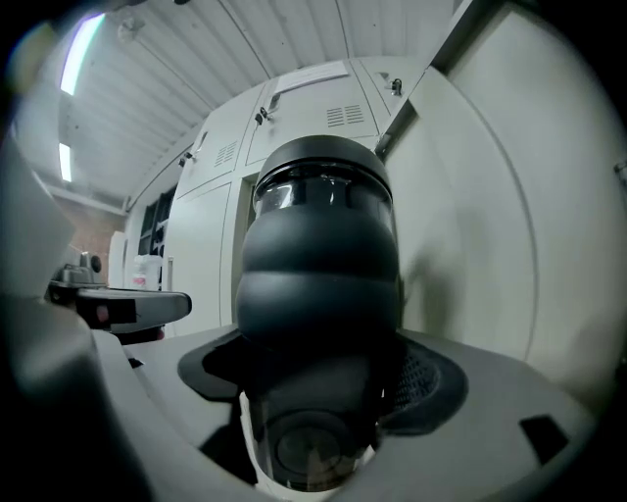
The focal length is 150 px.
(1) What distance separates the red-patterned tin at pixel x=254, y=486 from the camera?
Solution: I don't see a red-patterned tin.
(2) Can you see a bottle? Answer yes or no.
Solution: Yes
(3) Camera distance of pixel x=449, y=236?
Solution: 99 millimeters or so.
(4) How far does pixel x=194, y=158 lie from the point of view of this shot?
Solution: Close to 358 millimeters.
